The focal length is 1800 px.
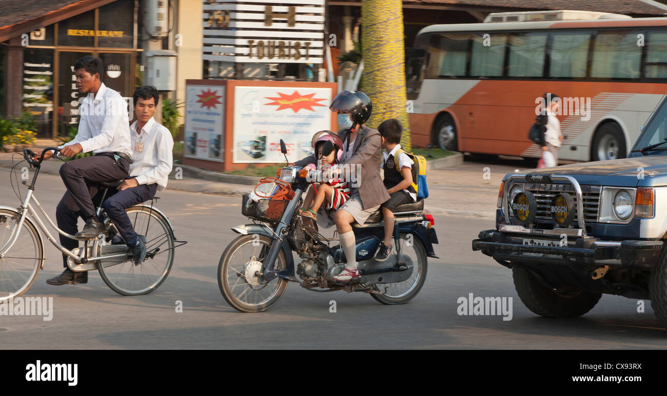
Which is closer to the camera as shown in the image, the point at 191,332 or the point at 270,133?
the point at 191,332

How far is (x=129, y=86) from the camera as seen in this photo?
161ft

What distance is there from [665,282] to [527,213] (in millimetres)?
1466

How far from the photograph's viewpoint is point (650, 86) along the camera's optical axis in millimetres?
36750

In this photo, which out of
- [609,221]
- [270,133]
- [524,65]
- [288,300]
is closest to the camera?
[609,221]

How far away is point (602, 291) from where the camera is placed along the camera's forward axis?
13.1m

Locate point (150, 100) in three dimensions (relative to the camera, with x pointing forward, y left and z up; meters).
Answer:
(15.16, 1.54, 0.82)

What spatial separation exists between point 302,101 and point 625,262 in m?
22.6

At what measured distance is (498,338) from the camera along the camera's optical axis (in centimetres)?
1278

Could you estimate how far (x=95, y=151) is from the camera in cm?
1479

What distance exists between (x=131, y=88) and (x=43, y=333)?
1467 inches

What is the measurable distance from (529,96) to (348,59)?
12.2 m

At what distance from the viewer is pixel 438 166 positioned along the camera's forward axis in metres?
39.6

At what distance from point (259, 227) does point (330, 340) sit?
6.16ft

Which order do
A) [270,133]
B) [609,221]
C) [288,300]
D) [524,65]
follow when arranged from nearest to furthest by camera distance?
[609,221], [288,300], [270,133], [524,65]

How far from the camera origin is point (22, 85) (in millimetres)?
45437

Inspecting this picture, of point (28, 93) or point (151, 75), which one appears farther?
point (28, 93)

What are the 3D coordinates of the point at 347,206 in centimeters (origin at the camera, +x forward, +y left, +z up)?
(1428, -11, -7)

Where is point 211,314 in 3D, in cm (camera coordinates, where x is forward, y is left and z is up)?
(1395, 95, -90)

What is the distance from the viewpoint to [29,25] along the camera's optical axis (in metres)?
43.8

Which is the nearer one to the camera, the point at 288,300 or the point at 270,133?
the point at 288,300

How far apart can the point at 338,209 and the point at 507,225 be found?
4.90ft

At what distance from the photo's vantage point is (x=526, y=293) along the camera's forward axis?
47.1 feet
